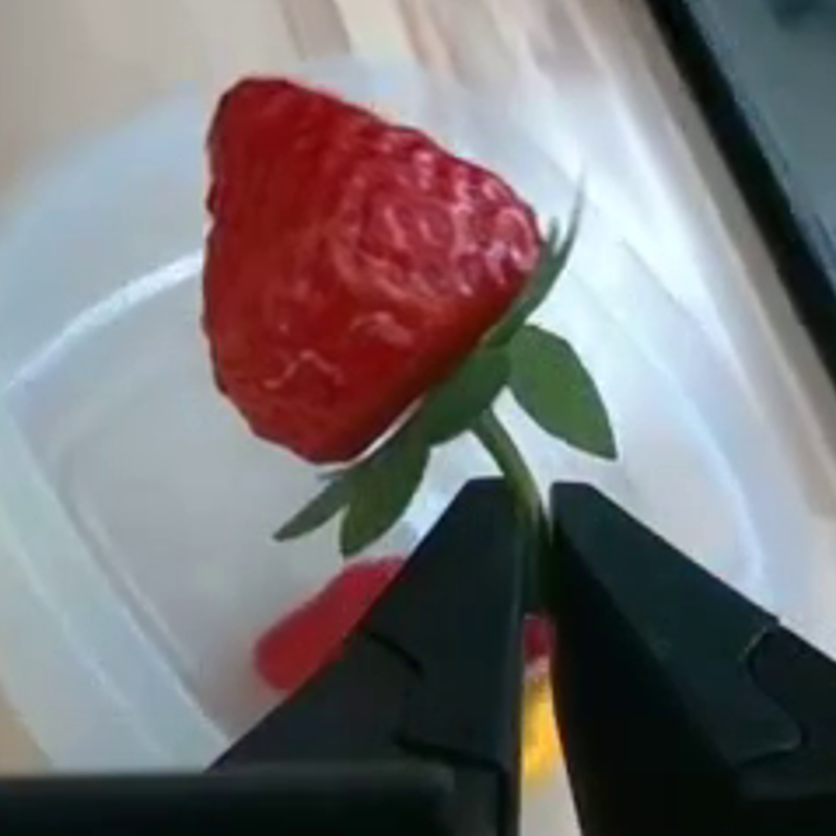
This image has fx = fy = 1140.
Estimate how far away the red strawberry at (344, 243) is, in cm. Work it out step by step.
Physical size ≈ 3.5 cm
Endpoints: (249, 417), (408, 129)
Size in the image = √((408 − 249)² + (417 − 129)²) = 329 px
Distance from the camera = focal length × physical size / size in the image = 1140 × 3.5 / 329 = 12.1 cm
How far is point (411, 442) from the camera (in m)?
0.12
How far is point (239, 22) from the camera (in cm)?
31.1
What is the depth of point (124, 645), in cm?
15.8
